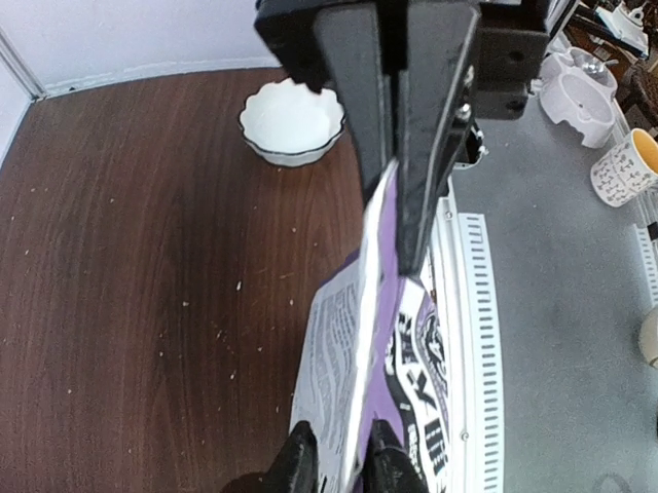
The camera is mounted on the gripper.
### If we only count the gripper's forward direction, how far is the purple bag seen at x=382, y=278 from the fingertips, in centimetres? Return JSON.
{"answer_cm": 1.1}

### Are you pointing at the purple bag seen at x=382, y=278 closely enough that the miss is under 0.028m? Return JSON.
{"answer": false}

